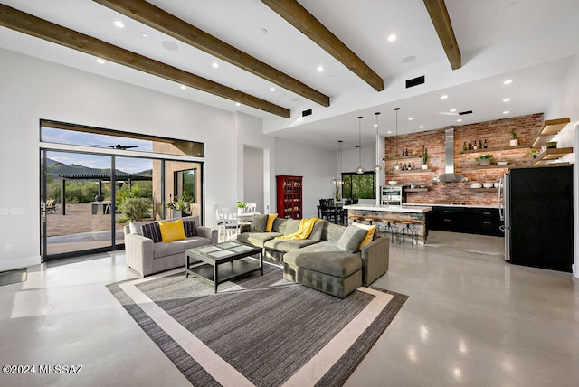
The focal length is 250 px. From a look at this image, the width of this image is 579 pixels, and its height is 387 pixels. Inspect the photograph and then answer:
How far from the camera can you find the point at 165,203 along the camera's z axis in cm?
664

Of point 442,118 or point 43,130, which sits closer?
point 43,130

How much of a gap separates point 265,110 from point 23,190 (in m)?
5.46

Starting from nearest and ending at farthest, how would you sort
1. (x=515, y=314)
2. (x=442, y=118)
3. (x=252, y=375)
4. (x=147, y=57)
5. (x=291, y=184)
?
(x=252, y=375), (x=515, y=314), (x=147, y=57), (x=442, y=118), (x=291, y=184)

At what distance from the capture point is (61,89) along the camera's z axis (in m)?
4.97

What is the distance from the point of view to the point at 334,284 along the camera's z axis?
3.27 meters

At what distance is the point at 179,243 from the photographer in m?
4.50

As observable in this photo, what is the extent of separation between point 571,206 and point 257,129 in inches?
301

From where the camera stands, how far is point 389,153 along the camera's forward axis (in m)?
9.63

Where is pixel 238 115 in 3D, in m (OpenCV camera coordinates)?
(-1.62, -2.48, 7.97)

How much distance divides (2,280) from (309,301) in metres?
4.76

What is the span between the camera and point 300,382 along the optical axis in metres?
1.84

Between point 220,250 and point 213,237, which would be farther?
point 213,237

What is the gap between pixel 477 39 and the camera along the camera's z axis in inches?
166

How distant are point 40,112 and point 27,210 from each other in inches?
72.7

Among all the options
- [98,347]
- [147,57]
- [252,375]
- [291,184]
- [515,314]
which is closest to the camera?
[252,375]

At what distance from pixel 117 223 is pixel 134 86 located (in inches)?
128

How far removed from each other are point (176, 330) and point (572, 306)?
453 cm

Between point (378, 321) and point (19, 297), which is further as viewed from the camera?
point (19, 297)

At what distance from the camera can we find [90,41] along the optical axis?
4129mm

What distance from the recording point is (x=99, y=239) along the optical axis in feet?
19.1

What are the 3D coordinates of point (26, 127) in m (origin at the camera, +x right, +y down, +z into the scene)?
(-4.84, -1.21, 4.63)

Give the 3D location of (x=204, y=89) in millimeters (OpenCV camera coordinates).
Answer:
(-1923, -2375, 5719)
